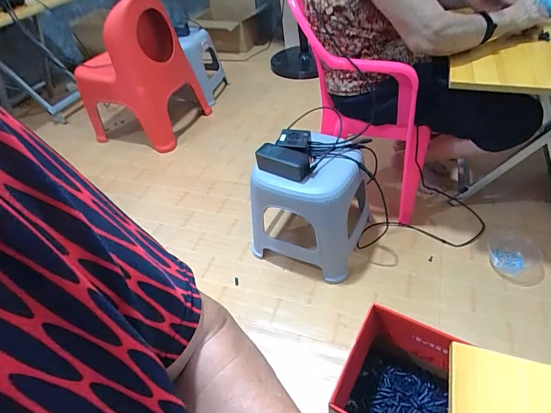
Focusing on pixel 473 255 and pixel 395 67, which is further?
pixel 473 255

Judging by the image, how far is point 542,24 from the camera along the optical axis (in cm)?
72.1

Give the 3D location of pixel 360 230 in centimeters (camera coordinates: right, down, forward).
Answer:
(25.8, 7.1, 97.8)

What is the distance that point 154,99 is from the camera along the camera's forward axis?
148.1cm

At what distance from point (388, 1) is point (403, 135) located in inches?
12.97

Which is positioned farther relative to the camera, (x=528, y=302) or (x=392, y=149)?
(x=392, y=149)

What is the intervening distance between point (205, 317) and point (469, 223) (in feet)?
3.289

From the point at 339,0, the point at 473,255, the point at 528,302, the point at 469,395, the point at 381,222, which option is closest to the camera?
the point at 469,395

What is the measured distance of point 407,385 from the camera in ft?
2.301

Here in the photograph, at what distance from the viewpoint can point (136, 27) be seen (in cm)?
129.7

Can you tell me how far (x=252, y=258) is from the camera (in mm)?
1048

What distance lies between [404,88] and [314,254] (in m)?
0.496

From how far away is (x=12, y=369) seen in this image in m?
0.146

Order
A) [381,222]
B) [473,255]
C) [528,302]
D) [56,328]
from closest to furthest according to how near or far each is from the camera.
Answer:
[56,328], [528,302], [473,255], [381,222]

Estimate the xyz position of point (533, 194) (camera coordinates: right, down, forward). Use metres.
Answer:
(0.898, -0.042, 1.070)

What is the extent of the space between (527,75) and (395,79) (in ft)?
1.014

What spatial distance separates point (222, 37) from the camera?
2302 millimetres

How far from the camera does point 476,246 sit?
3.105 feet

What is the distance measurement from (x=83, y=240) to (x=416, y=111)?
850 mm

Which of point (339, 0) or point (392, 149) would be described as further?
point (392, 149)

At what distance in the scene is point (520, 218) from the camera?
1029 mm

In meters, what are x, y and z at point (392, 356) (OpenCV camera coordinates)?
(0.276, 0.352, 0.754)

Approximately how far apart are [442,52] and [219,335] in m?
0.726
